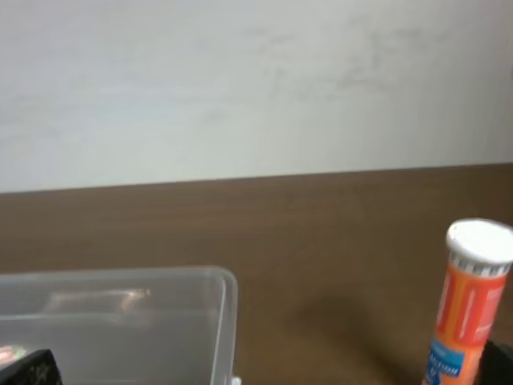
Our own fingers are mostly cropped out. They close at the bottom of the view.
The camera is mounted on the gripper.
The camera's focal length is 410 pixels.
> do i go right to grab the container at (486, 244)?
Yes
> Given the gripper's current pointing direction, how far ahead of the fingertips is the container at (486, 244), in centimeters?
10.0 cm
